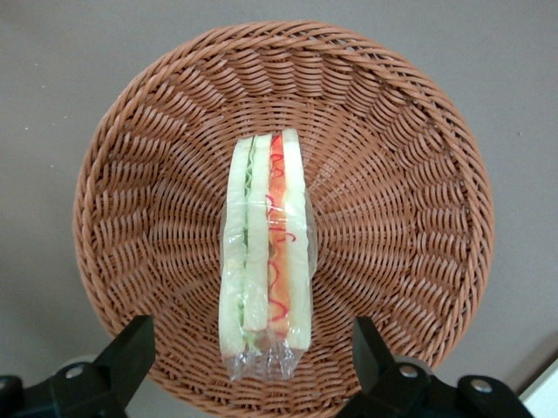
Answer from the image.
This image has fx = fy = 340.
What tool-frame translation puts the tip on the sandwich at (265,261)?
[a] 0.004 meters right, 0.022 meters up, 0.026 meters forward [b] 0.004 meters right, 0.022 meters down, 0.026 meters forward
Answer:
a
